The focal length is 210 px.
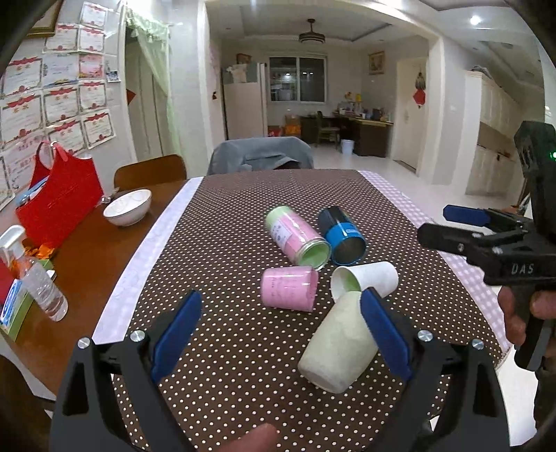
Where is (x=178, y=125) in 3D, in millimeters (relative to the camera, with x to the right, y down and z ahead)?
(-1121, -1182, 1967)

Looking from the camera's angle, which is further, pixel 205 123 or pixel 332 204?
pixel 205 123

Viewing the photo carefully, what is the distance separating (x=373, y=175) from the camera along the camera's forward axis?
759 millimetres

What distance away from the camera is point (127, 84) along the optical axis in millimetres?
1396

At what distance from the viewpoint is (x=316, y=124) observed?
4210 mm

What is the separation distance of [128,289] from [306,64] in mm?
5374

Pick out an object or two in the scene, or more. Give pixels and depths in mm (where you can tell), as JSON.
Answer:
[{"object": "red bag", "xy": [59, 205]}, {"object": "pink-and-green can", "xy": [297, 238], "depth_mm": 343}, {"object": "white cup", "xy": [367, 280], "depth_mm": 255}, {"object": "blue can", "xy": [342, 235], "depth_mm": 346}, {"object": "pink cup", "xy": [288, 287], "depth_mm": 269}, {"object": "pale green cup", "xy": [339, 344], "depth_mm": 180}]

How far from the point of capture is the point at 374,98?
3.632 meters

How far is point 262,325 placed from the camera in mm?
276

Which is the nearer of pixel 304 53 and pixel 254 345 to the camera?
pixel 254 345

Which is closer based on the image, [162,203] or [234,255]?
[234,255]

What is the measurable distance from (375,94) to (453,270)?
477.1 centimetres

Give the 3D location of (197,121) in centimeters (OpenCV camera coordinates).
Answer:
(-90.8, -122.5, 200.5)

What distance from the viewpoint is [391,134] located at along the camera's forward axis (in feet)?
11.232

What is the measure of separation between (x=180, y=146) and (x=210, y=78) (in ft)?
3.137

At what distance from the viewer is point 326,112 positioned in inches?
176.49

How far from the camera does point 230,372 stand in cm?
21.6

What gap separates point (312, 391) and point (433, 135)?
348.0 cm
